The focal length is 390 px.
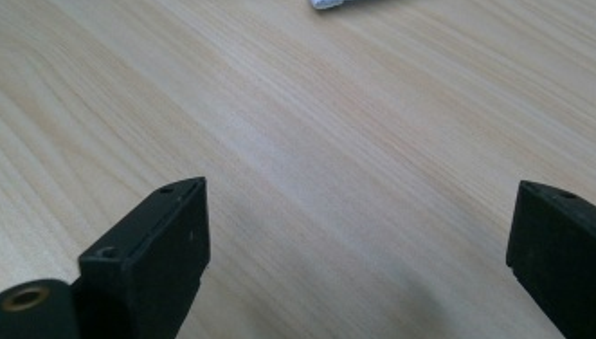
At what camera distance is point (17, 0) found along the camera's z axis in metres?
0.175

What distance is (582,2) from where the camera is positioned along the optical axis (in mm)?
198

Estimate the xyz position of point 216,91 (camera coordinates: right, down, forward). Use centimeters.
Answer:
(-3.2, -3.1, 15.6)

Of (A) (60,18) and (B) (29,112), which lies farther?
(A) (60,18)

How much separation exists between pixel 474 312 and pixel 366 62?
4.20 inches

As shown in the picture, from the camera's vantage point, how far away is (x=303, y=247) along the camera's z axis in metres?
0.128

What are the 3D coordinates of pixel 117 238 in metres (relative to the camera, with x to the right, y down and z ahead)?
(-0.031, 0.012, 0.068)

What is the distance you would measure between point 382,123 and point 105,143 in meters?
0.103

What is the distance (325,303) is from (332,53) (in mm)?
105

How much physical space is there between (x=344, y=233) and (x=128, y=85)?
0.101 metres

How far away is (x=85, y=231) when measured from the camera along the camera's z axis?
0.128m

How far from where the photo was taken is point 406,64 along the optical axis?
6.65 inches

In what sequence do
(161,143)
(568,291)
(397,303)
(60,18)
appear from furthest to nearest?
(60,18), (161,143), (397,303), (568,291)

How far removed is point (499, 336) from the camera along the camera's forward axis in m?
0.117

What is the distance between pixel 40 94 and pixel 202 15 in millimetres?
72

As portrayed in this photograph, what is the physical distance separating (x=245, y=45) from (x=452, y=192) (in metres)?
0.104

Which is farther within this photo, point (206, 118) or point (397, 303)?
point (206, 118)

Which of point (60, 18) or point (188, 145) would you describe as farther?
point (60, 18)

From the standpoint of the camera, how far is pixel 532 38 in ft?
0.597

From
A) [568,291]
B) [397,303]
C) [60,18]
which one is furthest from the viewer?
[60,18]

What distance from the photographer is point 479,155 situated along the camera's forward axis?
5.83 inches

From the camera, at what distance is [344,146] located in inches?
5.79

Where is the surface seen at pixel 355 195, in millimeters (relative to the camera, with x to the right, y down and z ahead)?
(20, 9, 138)
